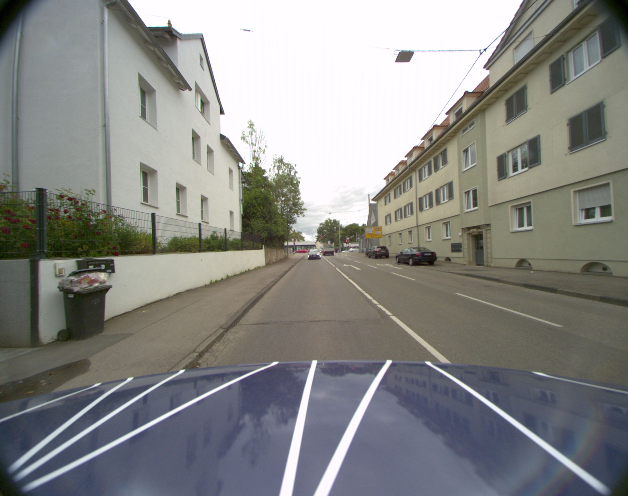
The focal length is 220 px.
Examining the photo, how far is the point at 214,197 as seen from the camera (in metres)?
12.5

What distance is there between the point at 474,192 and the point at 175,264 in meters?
17.0

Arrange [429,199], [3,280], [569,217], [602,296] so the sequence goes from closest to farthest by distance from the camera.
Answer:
[3,280], [602,296], [569,217], [429,199]

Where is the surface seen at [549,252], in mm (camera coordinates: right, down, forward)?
(10662, 116, 10042)

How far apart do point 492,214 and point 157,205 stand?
1710cm

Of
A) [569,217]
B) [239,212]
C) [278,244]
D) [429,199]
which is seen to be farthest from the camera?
[278,244]

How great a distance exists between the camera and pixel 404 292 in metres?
8.37

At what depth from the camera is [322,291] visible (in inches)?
342

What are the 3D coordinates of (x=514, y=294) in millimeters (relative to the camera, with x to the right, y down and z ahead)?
(6967, 1542, 7716)

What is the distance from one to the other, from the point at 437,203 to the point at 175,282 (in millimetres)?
19728

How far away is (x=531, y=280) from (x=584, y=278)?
1700mm

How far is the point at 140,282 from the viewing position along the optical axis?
5.52 meters

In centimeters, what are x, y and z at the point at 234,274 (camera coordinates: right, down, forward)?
(-432, 127, 1174)

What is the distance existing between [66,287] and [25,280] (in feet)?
1.64

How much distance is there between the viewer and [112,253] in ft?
16.9

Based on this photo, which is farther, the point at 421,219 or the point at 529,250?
the point at 421,219

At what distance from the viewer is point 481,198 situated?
45.0 ft

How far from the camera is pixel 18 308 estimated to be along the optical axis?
3.42m

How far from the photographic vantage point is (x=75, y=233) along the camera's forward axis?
4339 mm

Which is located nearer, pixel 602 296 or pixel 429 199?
pixel 602 296

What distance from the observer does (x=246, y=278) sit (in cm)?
1159

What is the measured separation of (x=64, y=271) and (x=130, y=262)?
232 centimetres

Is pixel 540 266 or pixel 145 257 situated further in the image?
pixel 540 266
